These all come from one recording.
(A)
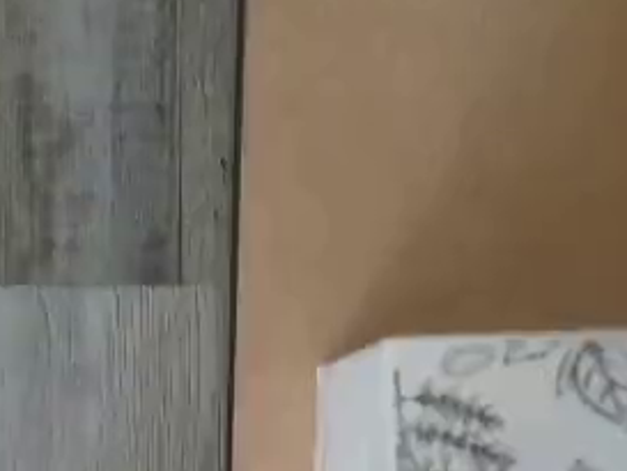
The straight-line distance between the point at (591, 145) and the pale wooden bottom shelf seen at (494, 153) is 0.02m.
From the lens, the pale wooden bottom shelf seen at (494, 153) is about 0.33m away.
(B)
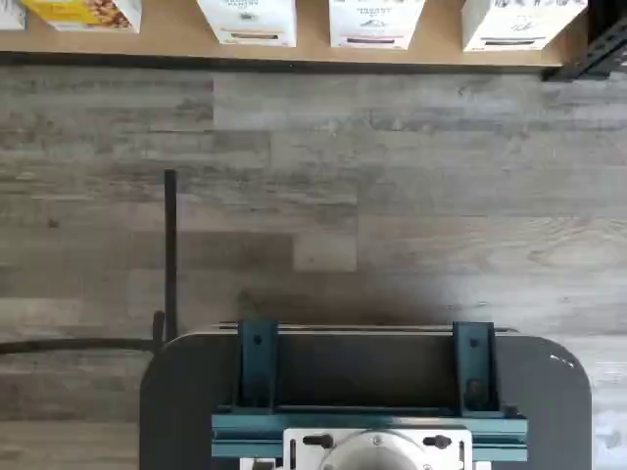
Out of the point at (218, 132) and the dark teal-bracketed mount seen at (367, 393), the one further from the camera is the point at (218, 132).
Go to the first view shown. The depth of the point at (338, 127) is 0.33m.
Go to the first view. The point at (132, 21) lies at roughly 0.41m from the camera.
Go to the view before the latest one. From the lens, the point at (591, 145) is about 0.34m away.
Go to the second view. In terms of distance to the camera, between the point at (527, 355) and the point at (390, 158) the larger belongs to the point at (390, 158).
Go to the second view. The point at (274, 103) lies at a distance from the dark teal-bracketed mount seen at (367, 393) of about 0.54m.
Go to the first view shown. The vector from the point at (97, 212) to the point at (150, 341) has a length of 0.04m.
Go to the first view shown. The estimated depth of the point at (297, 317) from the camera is 0.33m.
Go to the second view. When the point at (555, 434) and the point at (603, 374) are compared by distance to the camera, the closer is the point at (555, 434).
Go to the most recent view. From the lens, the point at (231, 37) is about 0.89m away.
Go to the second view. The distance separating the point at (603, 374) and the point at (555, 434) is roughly 0.38m.
